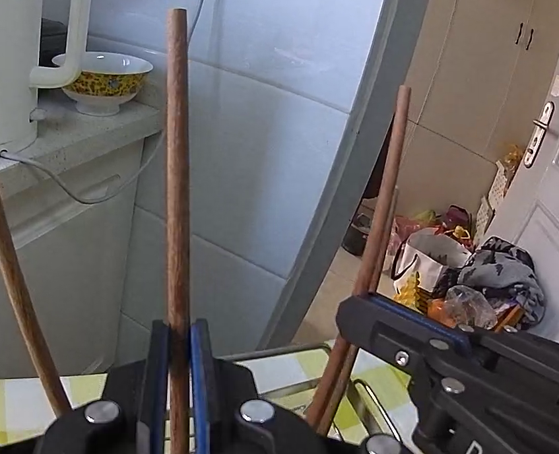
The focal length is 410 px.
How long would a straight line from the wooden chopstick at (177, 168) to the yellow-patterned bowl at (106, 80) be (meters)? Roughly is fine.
0.47 m
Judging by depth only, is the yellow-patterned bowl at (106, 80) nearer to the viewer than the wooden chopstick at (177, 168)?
nope
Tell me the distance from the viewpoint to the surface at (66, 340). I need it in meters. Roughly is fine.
0.69 m
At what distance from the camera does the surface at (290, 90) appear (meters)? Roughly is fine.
0.58 m
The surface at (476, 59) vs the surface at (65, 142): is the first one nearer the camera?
nope
